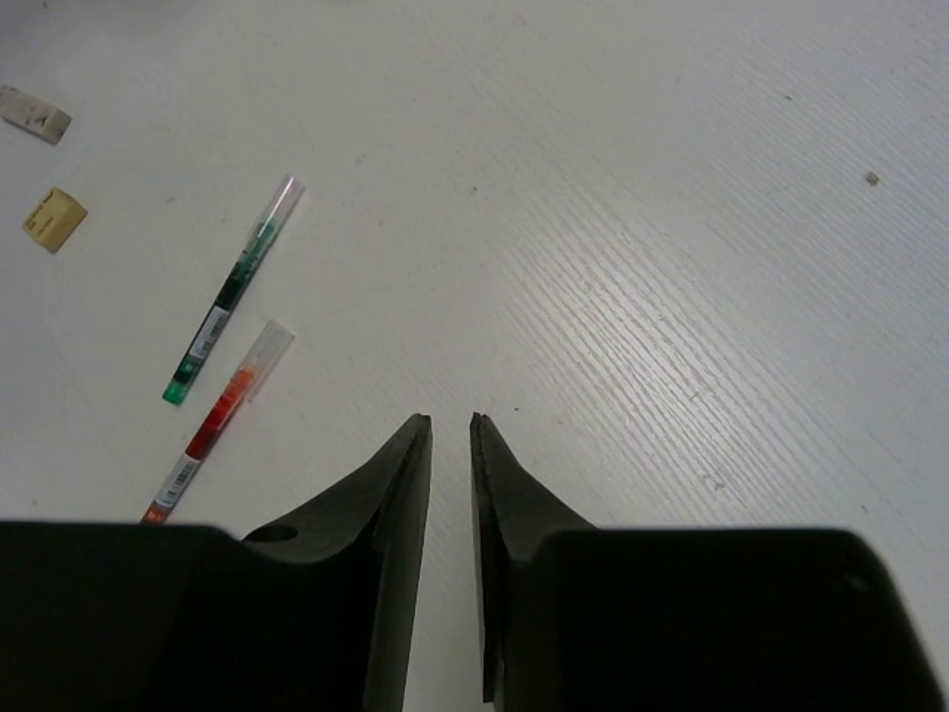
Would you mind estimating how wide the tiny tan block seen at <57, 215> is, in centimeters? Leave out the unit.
3.3
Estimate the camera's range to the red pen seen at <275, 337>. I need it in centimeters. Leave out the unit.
31.3
